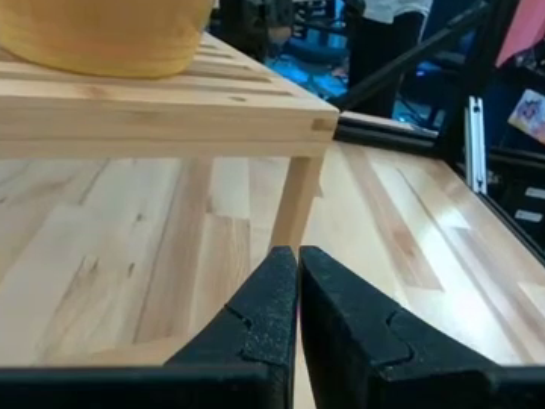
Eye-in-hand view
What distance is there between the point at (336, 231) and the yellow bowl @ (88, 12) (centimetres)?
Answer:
35.0
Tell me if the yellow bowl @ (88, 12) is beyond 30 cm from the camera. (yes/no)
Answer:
no
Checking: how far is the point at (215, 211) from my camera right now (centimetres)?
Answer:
47.8
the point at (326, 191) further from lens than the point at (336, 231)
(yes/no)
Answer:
yes
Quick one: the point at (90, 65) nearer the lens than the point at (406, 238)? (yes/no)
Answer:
yes
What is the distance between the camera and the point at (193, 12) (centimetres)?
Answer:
22.3
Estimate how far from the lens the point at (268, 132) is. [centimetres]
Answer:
24.1
